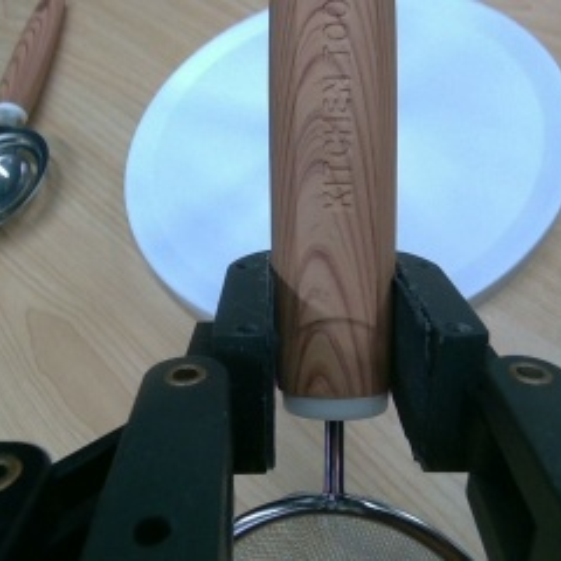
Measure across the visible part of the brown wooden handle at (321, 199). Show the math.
Actual size ≈ 2.3 cm
Opposite edges: (272, 199), (393, 199)
Apparent size = 393 - 272 = 121 px
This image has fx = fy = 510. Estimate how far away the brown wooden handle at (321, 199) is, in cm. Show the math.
Depth = focal length * actual size / apparent size = 510 * 2.3 / 121 = 9.7 cm
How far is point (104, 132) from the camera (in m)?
0.285
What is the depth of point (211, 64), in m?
0.277
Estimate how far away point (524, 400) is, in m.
0.067
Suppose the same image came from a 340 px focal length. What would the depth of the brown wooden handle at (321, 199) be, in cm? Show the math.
Depth = focal length * actual size / apparent size = 340 * 2.3 / 121 = 6.5 cm
